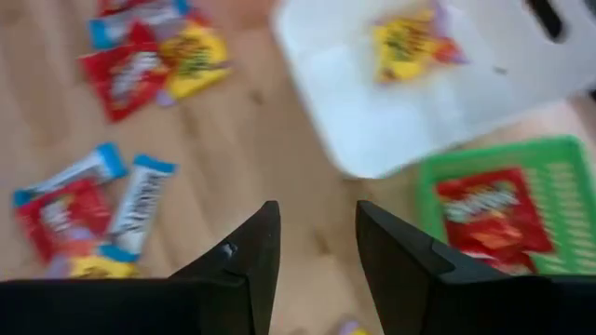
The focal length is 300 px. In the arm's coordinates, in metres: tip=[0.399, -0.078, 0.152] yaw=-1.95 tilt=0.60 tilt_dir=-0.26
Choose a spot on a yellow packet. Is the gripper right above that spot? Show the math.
Yellow packet: at (196, 51)
Where the gripper would land: (323, 229)
Error right in the image ≈ -0.111 m
Error up in the image ≈ 0.156 m
Image right, in the arm's axes = (cos(yaw), sin(yaw)) = (cos(-1.95), sin(-1.95)) = (-0.370, -0.929)
Image up, in the arm's axes = (-sin(yaw), cos(yaw)) = (0.929, -0.370)
Move = error right × image right + error up × image up = -0.111 × (-0.370, -0.929) + 0.156 × (0.929, -0.370) = (0.186, 0.045) m
New position = tip + move = (0.399, -0.078) + (0.186, 0.045) = (0.585, -0.033) m
Length of the move = √(0.186² + 0.045²) = 0.191 m
Lined up (within 0.02 m)? 0.191 ≥ 0.02, so no
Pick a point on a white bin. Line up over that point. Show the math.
White bin: at (384, 125)
Where the gripper would land: (323, 229)
Error right in the image ≈ 0.056 m
Error up in the image ≈ 0.090 m
Image right, in the arm's axes = (cos(yaw), sin(yaw)) = (cos(-1.95), sin(-1.95)) = (-0.370, -0.929)
Image up, in the arm's axes = (-sin(yaw), cos(yaw)) = (0.929, -0.370)
Move = error right × image right + error up × image up = 0.056 × (-0.370, -0.929) + 0.090 × (0.929, -0.370) = (0.063, -0.085) m
New position = tip + move = (0.399, -0.078) + (0.063, -0.085) = (0.462, -0.163) m
Length of the move = √(0.063² + (-0.085)²) = 0.106 m
Lined up already (within 0.02 m)? 0.106 ≥ 0.02, so no
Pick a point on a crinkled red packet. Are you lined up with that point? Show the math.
Crinkled red packet: at (125, 69)
Where the gripper would land: (323, 229)
Error right in the image ≈ -0.174 m
Error up in the image ≈ 0.140 m
Image right, in the arm's axes = (cos(yaw), sin(yaw)) = (cos(-1.95), sin(-1.95)) = (-0.370, -0.929)
Image up, in the arm's axes = (-sin(yaw), cos(yaw)) = (0.929, -0.370)
Move = error right × image right + error up × image up = -0.174 × (-0.370, -0.929) + 0.140 × (0.929, -0.370) = (0.194, 0.110) m
New position = tip + move = (0.399, -0.078) + (0.194, 0.110) = (0.593, 0.032) m
Length of the move = √(0.194² + 0.110²) = 0.223 m
Lined up (within 0.02 m)? 0.223 ≥ 0.02, so no
